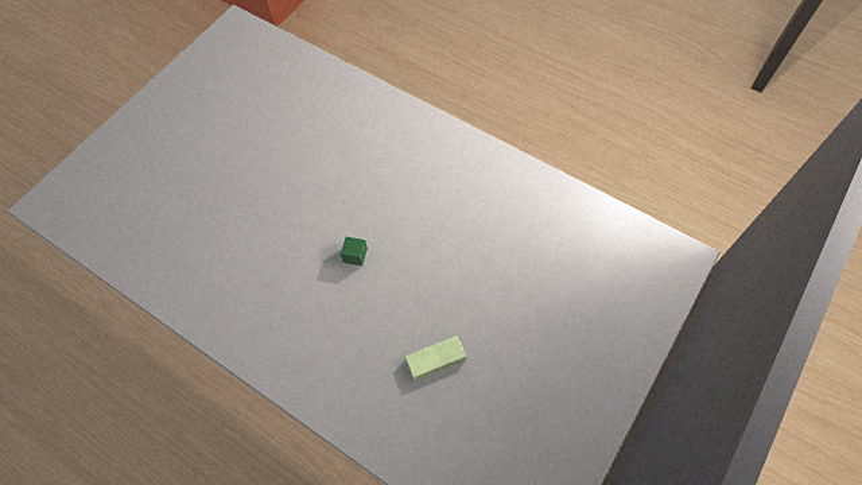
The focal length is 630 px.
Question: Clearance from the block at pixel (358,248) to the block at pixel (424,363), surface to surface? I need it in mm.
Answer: 174 millimetres

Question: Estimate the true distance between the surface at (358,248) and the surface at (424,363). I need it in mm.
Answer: 214 millimetres

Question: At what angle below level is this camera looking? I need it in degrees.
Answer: 63 deg

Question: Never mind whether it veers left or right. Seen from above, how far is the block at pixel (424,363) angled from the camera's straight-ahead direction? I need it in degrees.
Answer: 71 deg

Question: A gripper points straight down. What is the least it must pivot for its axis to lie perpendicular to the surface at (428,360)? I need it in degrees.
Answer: 0 deg

